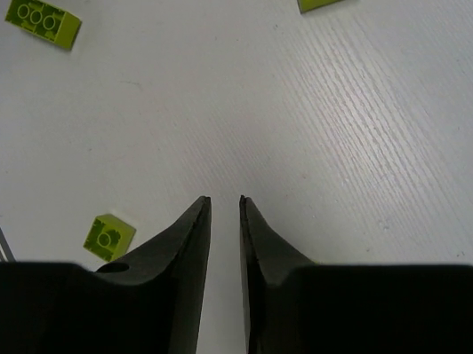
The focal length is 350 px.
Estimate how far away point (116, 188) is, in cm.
32.9
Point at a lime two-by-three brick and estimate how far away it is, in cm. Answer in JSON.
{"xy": [30, 14], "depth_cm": 33.0}
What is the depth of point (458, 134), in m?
0.26
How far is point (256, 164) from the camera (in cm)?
29.8
